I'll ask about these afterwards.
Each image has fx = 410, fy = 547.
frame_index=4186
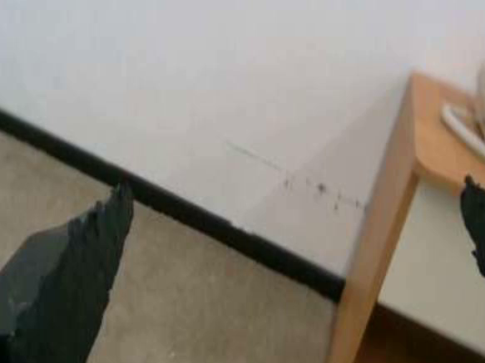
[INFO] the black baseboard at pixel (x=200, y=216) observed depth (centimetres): 98.7
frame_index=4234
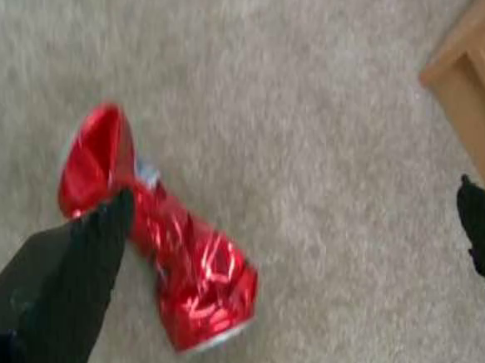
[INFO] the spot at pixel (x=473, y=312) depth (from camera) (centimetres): 40.2
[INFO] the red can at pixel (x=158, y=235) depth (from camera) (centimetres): 23.6
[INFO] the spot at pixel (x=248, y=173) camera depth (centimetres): 32.2
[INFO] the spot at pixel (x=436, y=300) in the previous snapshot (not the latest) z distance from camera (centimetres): 47.0
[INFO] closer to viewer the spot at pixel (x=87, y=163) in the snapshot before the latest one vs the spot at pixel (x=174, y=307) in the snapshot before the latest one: spot at pixel (x=174, y=307) in the snapshot before the latest one
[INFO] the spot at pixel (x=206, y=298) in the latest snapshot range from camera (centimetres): 22.6
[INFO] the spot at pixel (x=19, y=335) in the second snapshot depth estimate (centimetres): 7.2
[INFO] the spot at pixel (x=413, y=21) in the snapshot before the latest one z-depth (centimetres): 68.3
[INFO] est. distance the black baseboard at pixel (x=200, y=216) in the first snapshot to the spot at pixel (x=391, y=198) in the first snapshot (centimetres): 55.1
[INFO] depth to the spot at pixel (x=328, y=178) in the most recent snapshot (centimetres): 36.1
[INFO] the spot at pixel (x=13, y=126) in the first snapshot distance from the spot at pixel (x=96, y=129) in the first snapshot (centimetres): 26.3
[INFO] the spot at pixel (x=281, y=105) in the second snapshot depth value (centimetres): 36.0
